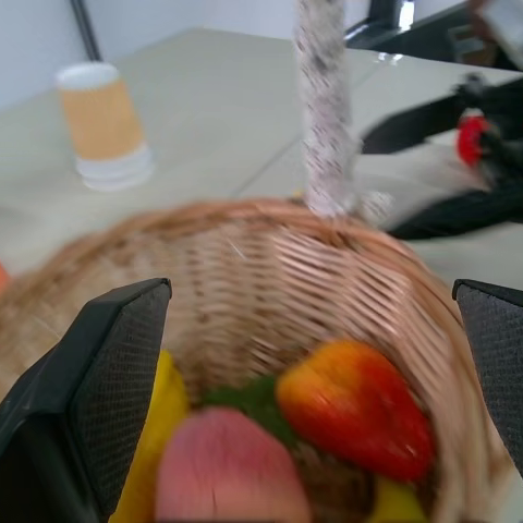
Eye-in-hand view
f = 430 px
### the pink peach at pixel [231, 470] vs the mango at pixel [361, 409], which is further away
The mango

